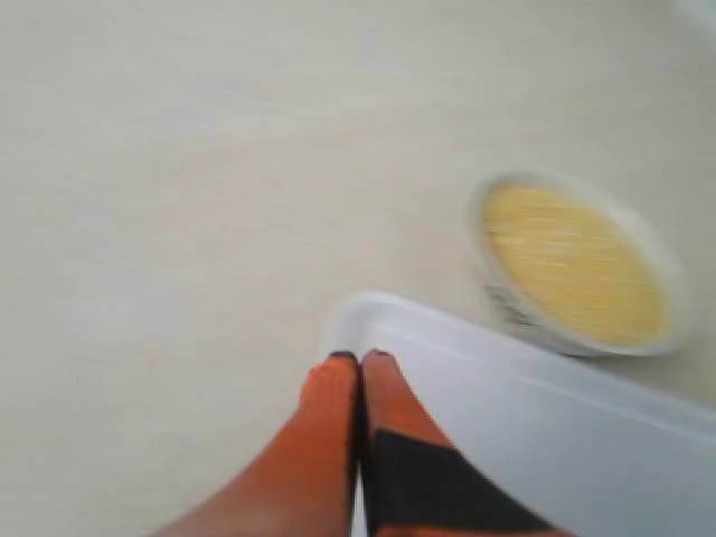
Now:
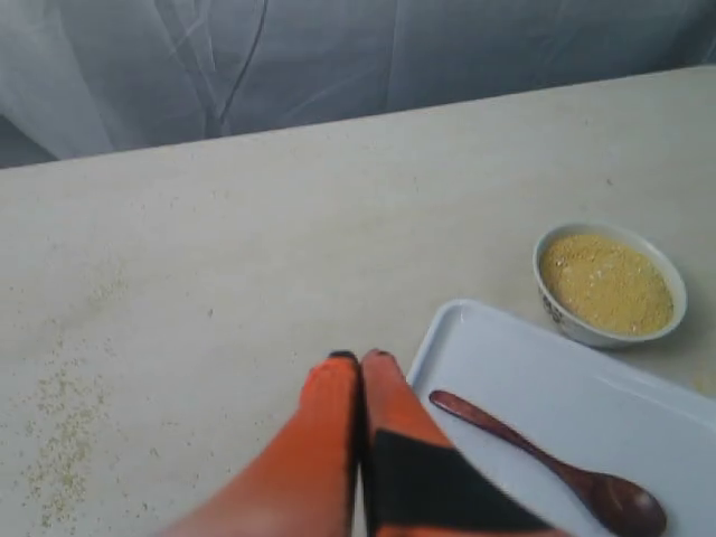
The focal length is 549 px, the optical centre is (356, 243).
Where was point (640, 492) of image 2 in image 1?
out of view
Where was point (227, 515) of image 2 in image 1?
on the gripper
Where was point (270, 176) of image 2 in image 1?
[72, 90]
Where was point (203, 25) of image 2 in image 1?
out of view
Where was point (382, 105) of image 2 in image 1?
out of view
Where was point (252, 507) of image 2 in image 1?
on the gripper
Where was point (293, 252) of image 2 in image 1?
[115, 222]
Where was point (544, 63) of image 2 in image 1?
out of view
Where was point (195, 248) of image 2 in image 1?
out of view
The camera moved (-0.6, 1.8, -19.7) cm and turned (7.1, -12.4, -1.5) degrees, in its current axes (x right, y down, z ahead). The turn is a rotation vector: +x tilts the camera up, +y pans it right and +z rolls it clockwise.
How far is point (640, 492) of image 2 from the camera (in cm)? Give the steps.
Same point in image 1: out of view, so can't triangulate
Depth by eye ≈ 39.2 cm
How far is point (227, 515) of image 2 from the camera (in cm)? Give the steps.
Same point in image 1: it moves with the camera, so can't triangulate
Depth by eye ≈ 6.2 cm
